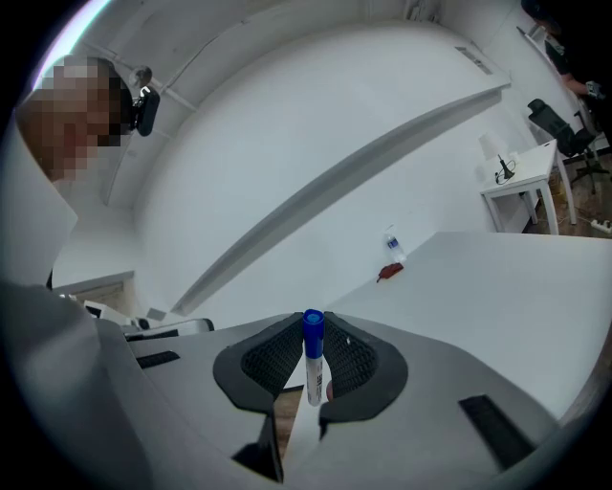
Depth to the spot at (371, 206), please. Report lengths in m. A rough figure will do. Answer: 0.83 m
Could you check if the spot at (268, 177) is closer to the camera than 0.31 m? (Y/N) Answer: N
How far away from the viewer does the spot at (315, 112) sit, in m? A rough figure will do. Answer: 0.70 m
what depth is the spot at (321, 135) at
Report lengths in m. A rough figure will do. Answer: 0.70 m
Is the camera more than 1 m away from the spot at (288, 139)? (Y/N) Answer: N
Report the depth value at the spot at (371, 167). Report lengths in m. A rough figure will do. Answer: 0.81 m
